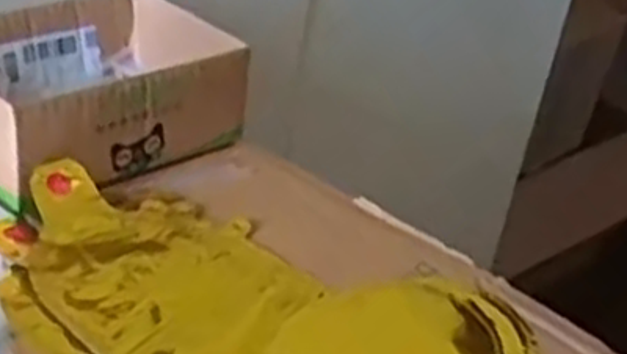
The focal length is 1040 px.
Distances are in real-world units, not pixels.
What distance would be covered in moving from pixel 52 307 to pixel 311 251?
0.565 ft

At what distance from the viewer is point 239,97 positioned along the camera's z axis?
69.9 centimetres

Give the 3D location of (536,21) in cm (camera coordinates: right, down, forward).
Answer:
(29.5, -20.6, 139.3)

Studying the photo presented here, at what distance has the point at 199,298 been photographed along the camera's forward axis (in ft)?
1.844

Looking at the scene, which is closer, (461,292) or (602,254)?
(461,292)

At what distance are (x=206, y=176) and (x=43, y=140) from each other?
117 millimetres

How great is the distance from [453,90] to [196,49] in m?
0.843

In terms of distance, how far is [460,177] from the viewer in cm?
158.4

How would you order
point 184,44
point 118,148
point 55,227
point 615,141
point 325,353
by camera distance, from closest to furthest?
point 325,353 → point 55,227 → point 118,148 → point 184,44 → point 615,141

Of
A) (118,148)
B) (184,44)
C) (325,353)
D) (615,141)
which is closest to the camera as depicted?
(325,353)

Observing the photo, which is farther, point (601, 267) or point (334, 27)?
point (601, 267)

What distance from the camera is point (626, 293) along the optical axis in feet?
6.581

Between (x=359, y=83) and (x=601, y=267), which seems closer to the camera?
(x=359, y=83)

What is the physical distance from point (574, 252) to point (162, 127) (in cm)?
146.4

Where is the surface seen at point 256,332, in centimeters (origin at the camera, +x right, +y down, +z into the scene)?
(-3.0, 8.1, 54.0)

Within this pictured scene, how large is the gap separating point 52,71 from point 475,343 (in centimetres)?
36.3

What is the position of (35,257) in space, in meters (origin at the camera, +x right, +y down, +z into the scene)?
(-0.154, 0.045, 0.574)

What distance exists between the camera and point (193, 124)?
67.8 centimetres

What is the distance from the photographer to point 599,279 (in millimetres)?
2005

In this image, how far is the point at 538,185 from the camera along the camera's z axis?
194.0cm

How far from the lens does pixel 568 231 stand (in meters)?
1.971

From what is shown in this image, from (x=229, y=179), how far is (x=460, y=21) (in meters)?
0.853

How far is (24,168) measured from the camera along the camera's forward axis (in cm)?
60.3
